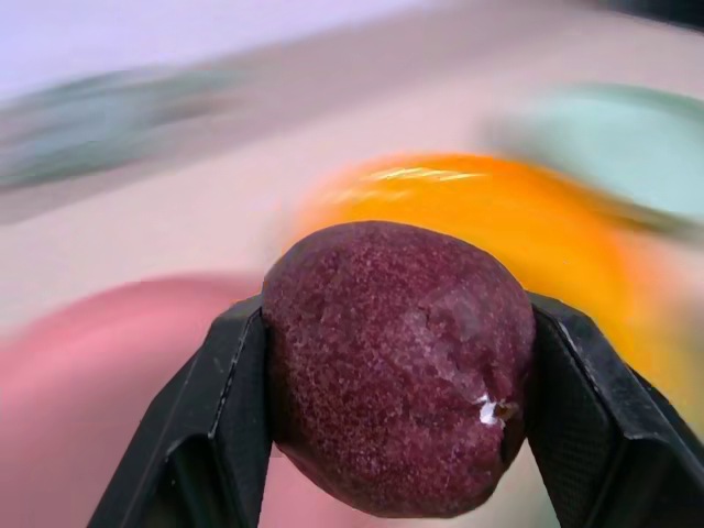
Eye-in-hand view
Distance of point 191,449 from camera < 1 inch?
no
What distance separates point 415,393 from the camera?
2.7 inches
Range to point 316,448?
2.8 inches
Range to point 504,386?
2.8 inches
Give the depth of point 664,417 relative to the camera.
2.4 inches
